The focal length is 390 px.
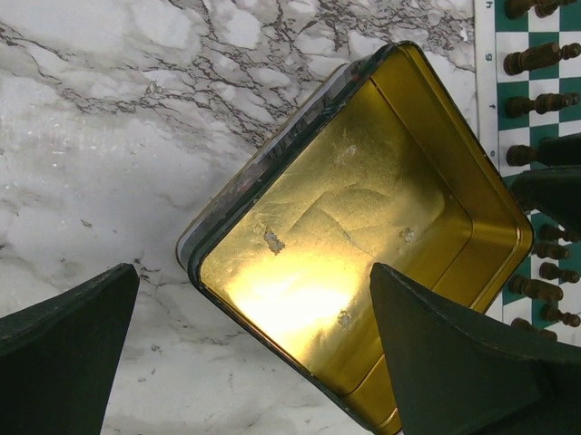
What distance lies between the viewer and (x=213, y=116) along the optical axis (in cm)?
22.5

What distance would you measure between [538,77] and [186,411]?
1.210 feet

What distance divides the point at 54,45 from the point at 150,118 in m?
0.056

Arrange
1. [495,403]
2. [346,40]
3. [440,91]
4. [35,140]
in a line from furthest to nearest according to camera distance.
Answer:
[346,40] → [440,91] → [35,140] → [495,403]

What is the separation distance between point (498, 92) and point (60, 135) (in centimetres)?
31.0

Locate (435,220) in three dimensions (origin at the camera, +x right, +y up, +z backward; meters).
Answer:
(0.108, -0.003, -0.300)

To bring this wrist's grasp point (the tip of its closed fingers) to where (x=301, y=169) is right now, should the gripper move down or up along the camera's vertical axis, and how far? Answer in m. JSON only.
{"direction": "up", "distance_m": 0.051}

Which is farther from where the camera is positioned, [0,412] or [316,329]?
[316,329]

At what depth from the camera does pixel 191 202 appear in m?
0.225

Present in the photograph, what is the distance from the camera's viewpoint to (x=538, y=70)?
330mm

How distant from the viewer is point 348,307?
0.276m

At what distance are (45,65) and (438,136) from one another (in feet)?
0.748

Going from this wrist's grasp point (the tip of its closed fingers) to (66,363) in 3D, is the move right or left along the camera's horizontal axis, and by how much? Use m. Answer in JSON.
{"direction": "left", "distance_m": 0.041}

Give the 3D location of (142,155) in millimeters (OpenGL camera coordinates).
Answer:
(-81, 34, -211)

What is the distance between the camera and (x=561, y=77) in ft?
1.123

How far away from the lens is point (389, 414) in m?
0.247

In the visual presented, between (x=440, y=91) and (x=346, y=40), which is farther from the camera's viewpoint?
(x=346, y=40)

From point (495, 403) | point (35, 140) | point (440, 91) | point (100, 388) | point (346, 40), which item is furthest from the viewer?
point (346, 40)

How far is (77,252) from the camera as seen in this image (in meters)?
0.203

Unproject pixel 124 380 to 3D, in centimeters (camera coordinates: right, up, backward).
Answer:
(-9.6, -9.4, -22.0)

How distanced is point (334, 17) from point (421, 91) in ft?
0.241

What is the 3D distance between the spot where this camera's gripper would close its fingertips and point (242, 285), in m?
0.096

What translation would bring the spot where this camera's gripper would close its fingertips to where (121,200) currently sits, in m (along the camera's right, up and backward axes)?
(-0.078, 0.030, -0.061)

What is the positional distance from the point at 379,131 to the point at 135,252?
6.88 inches

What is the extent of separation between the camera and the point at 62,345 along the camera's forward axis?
9.1 centimetres

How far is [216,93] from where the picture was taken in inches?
8.83

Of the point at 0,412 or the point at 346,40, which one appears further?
the point at 346,40
